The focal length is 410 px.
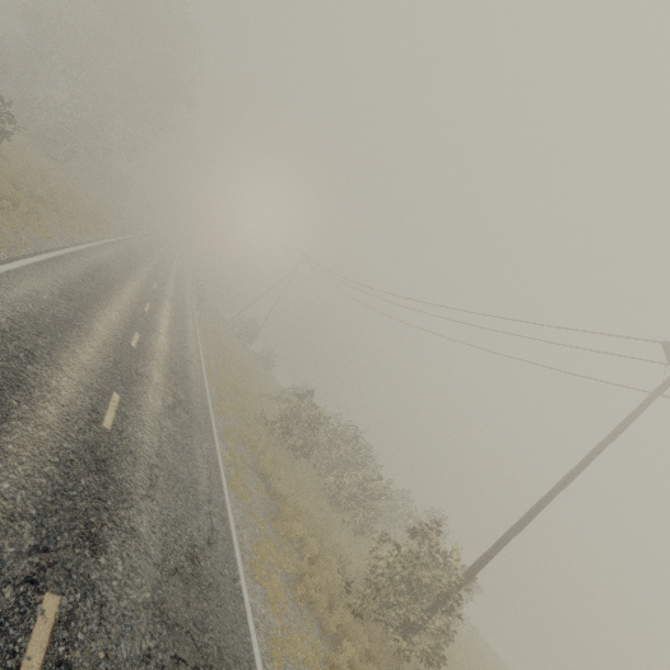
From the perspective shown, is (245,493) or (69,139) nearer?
(245,493)

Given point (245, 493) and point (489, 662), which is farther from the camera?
point (489, 662)

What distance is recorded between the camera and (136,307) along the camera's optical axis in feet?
58.7

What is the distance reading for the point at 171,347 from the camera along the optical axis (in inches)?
687

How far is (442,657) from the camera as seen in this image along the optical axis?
1073 centimetres

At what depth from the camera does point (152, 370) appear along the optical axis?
13.1m

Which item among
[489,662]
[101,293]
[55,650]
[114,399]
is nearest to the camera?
[55,650]

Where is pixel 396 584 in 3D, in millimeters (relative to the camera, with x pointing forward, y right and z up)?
(11869, 1871, -7617)

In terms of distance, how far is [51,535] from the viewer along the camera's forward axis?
5026 mm

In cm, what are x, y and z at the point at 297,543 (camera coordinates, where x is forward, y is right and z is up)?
(1218, -117, -647)

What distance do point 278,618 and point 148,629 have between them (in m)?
3.95

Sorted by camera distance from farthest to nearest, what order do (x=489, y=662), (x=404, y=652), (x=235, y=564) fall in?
(x=489, y=662) > (x=404, y=652) > (x=235, y=564)

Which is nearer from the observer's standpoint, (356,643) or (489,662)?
(356,643)

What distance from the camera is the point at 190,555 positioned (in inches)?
276

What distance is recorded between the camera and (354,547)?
15.9 meters

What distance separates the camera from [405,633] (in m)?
10.9

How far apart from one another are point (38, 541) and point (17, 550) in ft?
1.03

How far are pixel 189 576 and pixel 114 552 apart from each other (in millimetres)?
1493

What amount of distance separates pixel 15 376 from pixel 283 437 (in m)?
15.0
